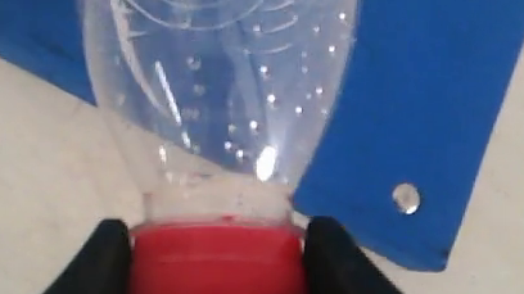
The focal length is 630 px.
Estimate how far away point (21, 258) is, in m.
0.189
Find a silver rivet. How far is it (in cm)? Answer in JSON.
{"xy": [406, 194], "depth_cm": 18.0}
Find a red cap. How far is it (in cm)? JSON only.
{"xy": [212, 284], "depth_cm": 10.0}
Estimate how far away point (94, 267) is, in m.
0.097
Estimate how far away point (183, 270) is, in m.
0.101
